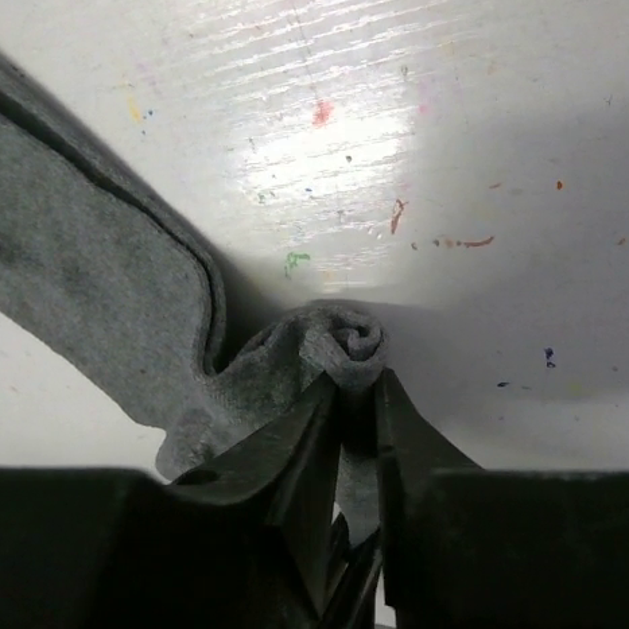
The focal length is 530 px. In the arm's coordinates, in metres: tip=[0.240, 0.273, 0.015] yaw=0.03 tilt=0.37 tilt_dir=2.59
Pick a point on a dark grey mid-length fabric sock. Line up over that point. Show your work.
Dark grey mid-length fabric sock: at (50, 230)
Going straight down, the gripper lands at: (358, 380)
Gap right in the picture ≈ -0.088 m
Gap up in the picture ≈ 0.036 m
Picture right, in the arm's axes = (cos(yaw), sin(yaw)) = (cos(0.03), sin(0.03)) = (1.000, 0.030)
Picture up, in the arm's axes = (-sin(yaw), cos(yaw)) = (-0.030, 1.000)
Move = gap right × picture right + gap up × picture up = -0.088 × (1.000, 0.030) + 0.036 × (-0.030, 1.000) = (-0.089, 0.033) m
Goal = tip + move = (0.240, 0.273) + (-0.089, 0.033) = (0.151, 0.306) m
Length of the move = √((-0.089)² + 0.033²) = 0.095 m
Lined up before moving (within 0.02 m)? 0.095 ≥ 0.02, so no
